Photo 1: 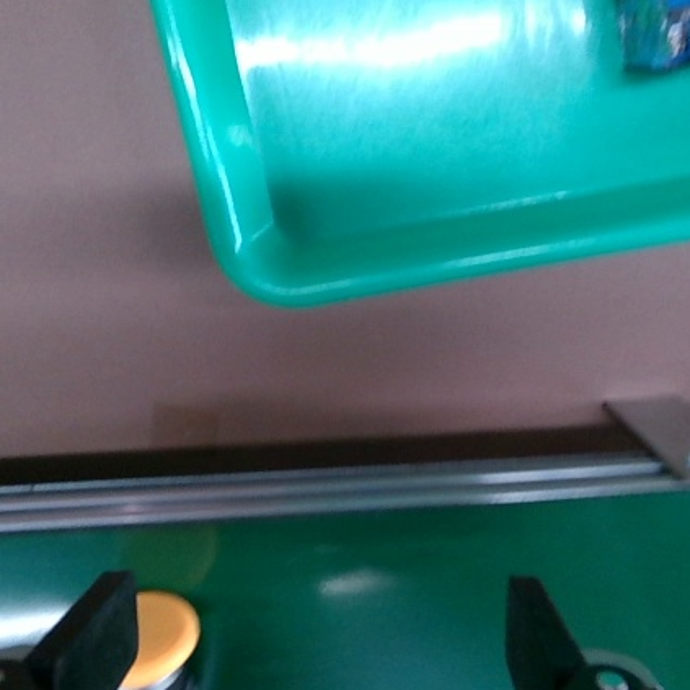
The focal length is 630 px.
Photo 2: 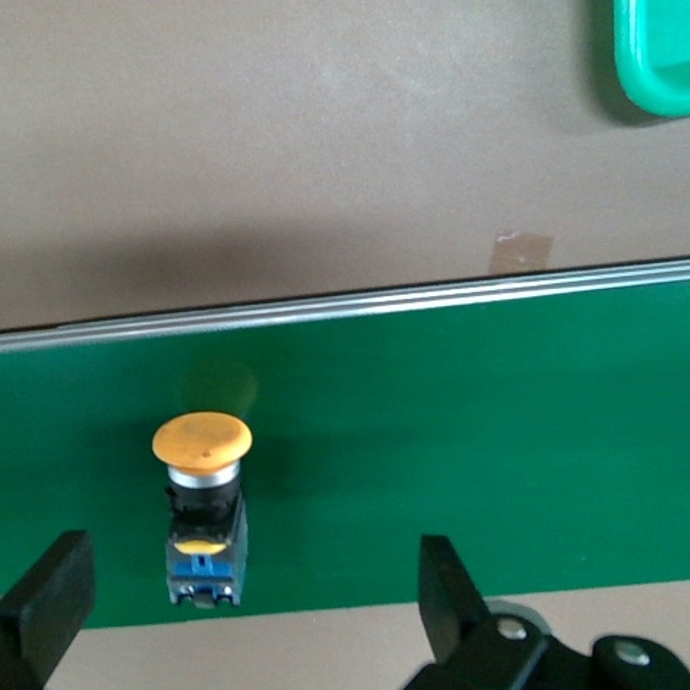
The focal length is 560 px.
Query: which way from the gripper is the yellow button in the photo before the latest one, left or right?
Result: left
